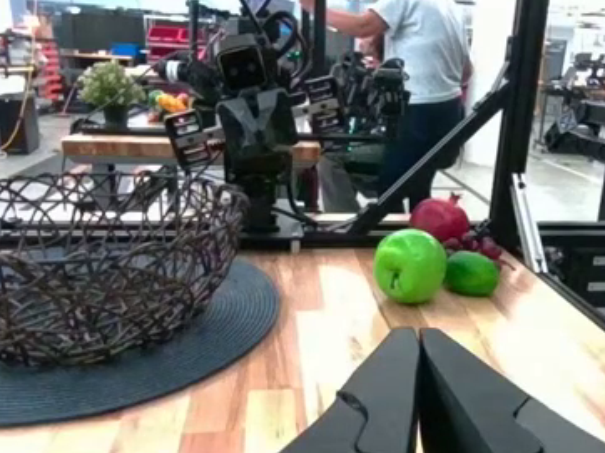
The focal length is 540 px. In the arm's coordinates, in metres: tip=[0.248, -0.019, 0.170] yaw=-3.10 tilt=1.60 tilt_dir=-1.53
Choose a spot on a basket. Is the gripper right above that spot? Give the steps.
Basket: at (55, 269)
Going straight down, the gripper lands: below the picture
Error right in the picture ≈ -0.230 m
Error up in the picture ≈ 0.258 m
Picture right, in the arm's axes = (cos(yaw), sin(yaw)) = (cos(-3.10), sin(-3.10)) = (-0.999, -0.042)
Picture up, in the arm's axes = (-sin(yaw), cos(yaw)) = (0.042, -0.999)
Move = error right * picture right + error up * picture up = -0.230 * (-0.999, -0.042) + 0.258 * (0.042, -0.999) = (0.241, -0.248) m
Target = tip + move = (0.248, -0.019) + (0.241, -0.248) = (0.489, -0.267) m
Distance to move = sqrt(0.241^2 + (-0.248)^2) = 0.346 m
Lined up (within 0.02 m)? 0.346 >= 0.02, so no
